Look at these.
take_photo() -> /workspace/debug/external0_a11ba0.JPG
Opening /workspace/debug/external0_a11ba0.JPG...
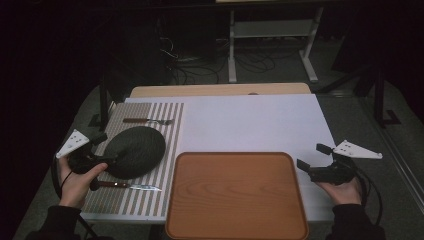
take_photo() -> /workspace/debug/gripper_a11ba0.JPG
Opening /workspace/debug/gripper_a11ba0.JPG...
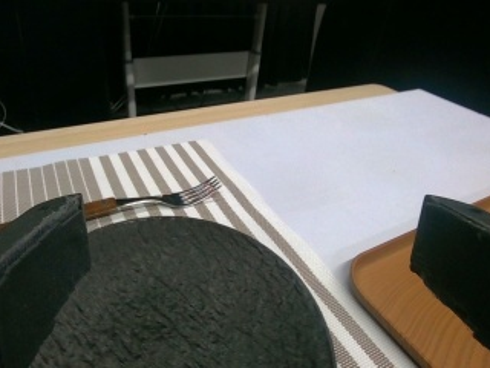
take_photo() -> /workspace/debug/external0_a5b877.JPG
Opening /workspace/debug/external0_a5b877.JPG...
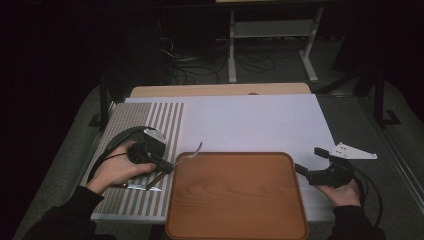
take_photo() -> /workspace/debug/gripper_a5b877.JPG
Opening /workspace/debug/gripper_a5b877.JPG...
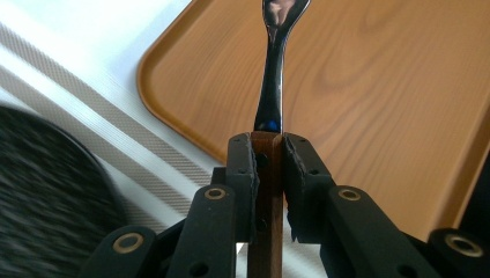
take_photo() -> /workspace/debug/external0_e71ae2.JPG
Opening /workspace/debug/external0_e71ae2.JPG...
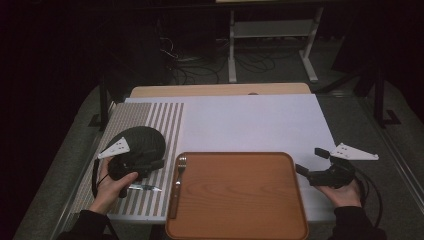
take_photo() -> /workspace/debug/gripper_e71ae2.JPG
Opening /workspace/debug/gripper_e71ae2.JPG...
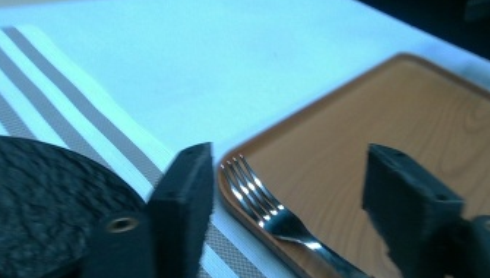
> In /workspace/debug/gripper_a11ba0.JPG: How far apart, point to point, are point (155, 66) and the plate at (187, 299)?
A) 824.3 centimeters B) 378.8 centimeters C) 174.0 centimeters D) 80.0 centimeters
C) 174.0 centimeters
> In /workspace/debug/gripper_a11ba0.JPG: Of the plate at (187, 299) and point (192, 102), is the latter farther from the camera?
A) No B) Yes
B) Yes
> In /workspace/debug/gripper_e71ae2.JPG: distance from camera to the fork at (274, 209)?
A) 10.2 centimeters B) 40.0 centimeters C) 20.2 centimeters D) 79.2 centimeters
C) 20.2 centimeters
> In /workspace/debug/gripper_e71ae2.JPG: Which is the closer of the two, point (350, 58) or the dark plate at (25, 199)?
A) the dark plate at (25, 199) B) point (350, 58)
A) the dark plate at (25, 199)
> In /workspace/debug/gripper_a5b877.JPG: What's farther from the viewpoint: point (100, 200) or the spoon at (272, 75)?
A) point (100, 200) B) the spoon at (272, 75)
A) point (100, 200)
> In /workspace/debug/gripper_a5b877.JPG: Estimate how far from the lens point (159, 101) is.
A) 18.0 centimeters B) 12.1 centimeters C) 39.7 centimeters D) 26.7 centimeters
A) 18.0 centimeters
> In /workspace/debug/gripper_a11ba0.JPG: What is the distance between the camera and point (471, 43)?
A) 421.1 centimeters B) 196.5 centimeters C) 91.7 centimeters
C) 91.7 centimeters
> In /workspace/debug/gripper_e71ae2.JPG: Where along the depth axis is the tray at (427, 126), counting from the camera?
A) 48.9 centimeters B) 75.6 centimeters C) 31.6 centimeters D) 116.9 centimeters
C) 31.6 centimeters
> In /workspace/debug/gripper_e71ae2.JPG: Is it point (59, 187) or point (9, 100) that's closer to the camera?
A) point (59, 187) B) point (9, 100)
A) point (59, 187)
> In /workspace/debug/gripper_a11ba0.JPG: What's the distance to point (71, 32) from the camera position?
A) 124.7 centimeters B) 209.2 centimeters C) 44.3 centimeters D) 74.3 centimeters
A) 124.7 centimeters
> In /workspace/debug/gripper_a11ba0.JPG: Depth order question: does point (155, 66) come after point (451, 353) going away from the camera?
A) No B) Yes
B) Yes
